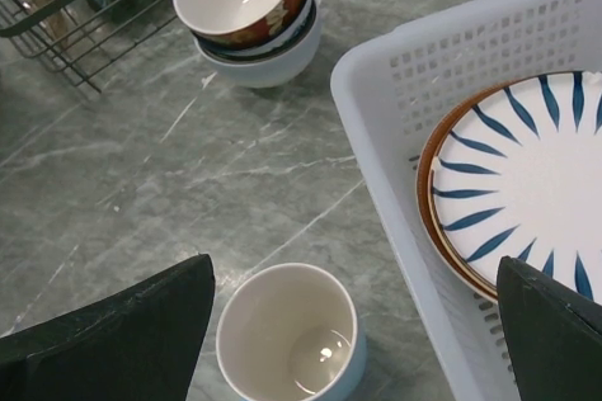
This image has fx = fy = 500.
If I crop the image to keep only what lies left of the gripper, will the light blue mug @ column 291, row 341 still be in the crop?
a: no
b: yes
b: yes
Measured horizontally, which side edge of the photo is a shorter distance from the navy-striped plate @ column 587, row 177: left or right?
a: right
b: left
a: right
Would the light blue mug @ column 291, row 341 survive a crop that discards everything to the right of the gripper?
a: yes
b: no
a: yes
